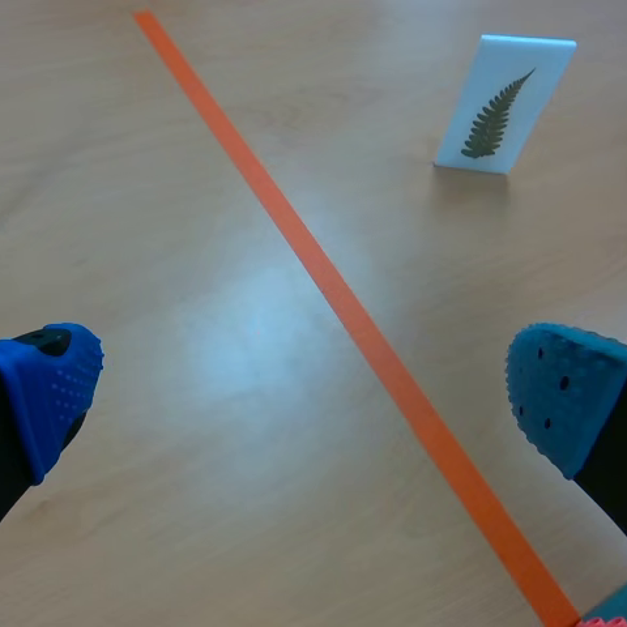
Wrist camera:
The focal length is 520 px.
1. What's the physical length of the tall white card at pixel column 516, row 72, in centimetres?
10.3
